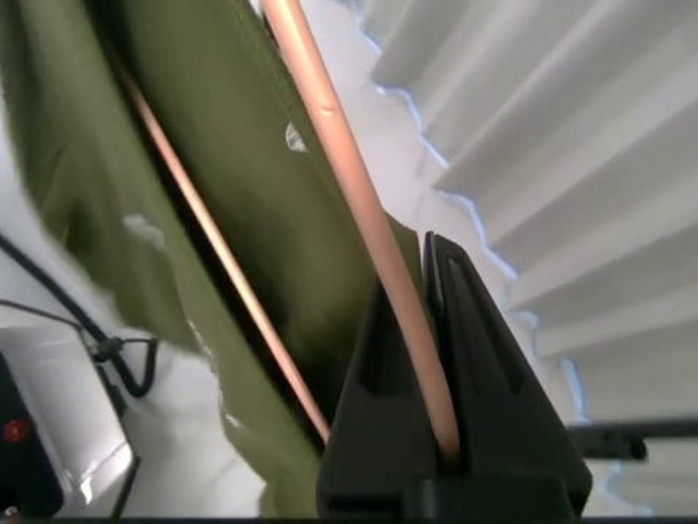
The point at (197, 377) lies at roughly 106 centimetres from the camera.
Taking depth into account, the point at (531, 109) and the point at (521, 277) are 49 centimetres apart.
The distance from the camera to the point at (16, 377) is 74 centimetres.
Looking through the camera, the point at (479, 192) is about 142 centimetres away.
Between the point at (608, 370) and the point at (669, 24), the one lying at greater depth is the point at (608, 370).
By my estimate, the point at (531, 109) is 113 centimetres from the camera.
The photo places the point at (521, 277) at a depth of 138 centimetres.
Measured in 3D, the distance from the point at (197, 377) to the point at (479, 192) is 94 centimetres.
